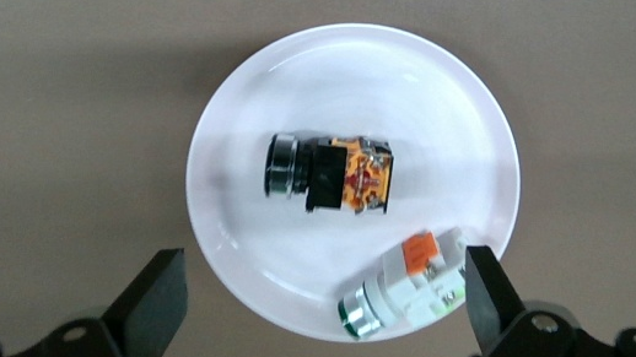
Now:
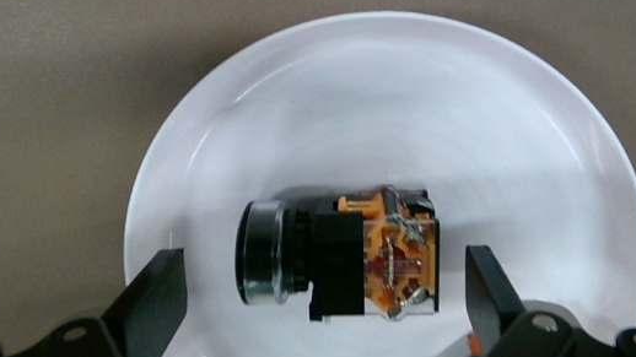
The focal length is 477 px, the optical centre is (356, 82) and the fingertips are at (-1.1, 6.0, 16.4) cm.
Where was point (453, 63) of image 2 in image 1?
[416, 63]
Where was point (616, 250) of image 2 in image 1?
[500, 194]
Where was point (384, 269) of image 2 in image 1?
[356, 183]
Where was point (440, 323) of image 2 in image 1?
[386, 230]
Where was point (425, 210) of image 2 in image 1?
[385, 151]
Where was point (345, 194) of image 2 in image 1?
[336, 137]
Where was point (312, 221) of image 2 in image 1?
[314, 150]
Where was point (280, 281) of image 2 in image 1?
[291, 184]
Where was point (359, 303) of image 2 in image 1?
[338, 202]
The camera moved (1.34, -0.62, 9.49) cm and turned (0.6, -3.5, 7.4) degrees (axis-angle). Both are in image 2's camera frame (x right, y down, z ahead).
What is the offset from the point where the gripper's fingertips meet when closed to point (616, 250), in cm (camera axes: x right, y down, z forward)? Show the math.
Match in image 1: (500, 194)
Lens distortion: small
Corrected for the turn = (500, 194) rotated by (-0.6, 3.5, -7.4) degrees = (547, 180)
Disparity in y = 180 - 250 = -70 px
Pixels from centre = 180 - 82 = 98 px
Depth = (focal length · move down - pixels from centre · move ahead) / disparity = (477 · (-0.62) - 98 · 9.49) / (-70) = (-295.74 - 930.02) / (-70) = -1225.76 / (-70) = 17.5 cm
Right of the camera = (x - centre x) · depth / focal length = (616 - 356) · 17.5 / 477 = 9.5 cm
Down from the camera = (y - centre y) · depth / focal length = (250 - 82) · 17.5 / 477 = 6.2 cm
Offset = (right, down, depth) - fingertips = (9.5, 6.2, 17.5) - (-1.1, 6.0, 16.4) = (10.6, 0.2, 1.1) cm
Between the fingers? no
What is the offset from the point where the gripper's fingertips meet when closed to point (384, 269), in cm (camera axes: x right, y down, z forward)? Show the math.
Match in image 1: (356, 183)
Lens distortion: small
Corrected for the turn = (356, 183) rotated by (-0.6, 3.5, -7.4) degrees = (399, 186)
Disparity in y = 186 - 269 = -83 px
Pixels from centre = 186 - 82 = 104 px
Depth = (focal length · move down - pixels from centre · move ahead) / disparity = (477 · (-0.62) - 104 · 9.49) / (-83) = (-295.74 - 986.96) / (-83) = -1282.7 / (-83) = 15.5 cm
Right of the camera = (x - centre x) · depth / focal length = (384 - 356) · 15.5 / 477 = 0.9 cm
Down from the camera = (y - centre y) · depth / focal length = (269 - 82) · 15.5 / 477 = 6.1 cm
Offset = (right, down, depth) - fingertips = (0.9, 6.1, 15.5) - (-1.1, 6.0, 16.4) = (2.0, 0.1, -0.9) cm
Between the fingers? maybe
